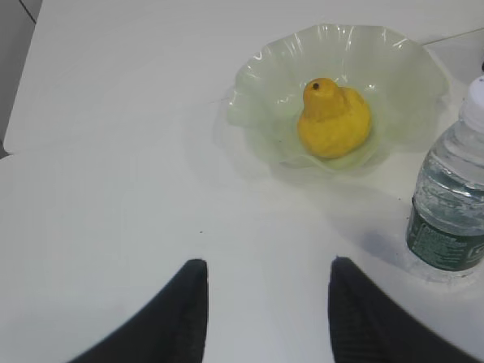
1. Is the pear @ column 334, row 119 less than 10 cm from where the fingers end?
no
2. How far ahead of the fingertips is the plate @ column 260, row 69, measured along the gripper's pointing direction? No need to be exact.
38 cm in the pointing direction.
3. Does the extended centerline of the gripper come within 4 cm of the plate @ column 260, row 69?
yes
